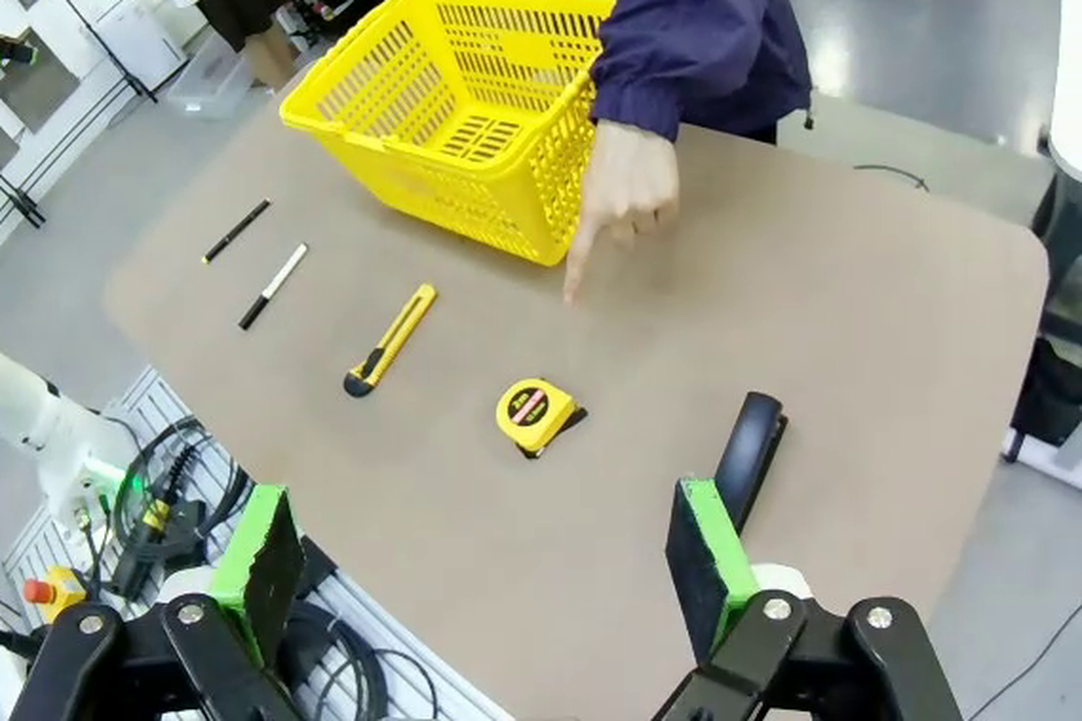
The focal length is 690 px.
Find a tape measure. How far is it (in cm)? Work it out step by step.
Location: (537, 413)
Endpoints: (506, 436), (560, 389)
Apparent size = sqrt((560 - 506)**2 + (436 - 389)**2) = 72 px
Real size ~ 6.3 cm
Distance from the camera = focal length * real size / apparent size = 690 * 6.3 / 72 = 60.4 cm
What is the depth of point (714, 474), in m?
0.52
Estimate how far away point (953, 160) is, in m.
1.56
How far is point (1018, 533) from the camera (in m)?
1.02
